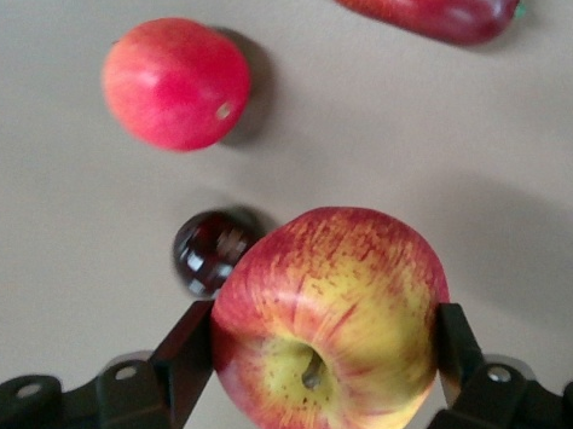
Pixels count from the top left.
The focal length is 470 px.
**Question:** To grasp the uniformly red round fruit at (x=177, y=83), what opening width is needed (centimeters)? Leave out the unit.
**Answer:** 7.7

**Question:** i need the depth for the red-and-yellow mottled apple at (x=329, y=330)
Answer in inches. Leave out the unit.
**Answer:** 4.8

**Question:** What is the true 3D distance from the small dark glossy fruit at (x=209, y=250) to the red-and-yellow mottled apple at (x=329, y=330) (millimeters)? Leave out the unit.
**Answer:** 183

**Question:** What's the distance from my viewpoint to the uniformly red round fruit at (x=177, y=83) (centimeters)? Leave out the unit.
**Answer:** 24.2

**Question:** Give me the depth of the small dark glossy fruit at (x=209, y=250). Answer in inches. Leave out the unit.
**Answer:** 11.2

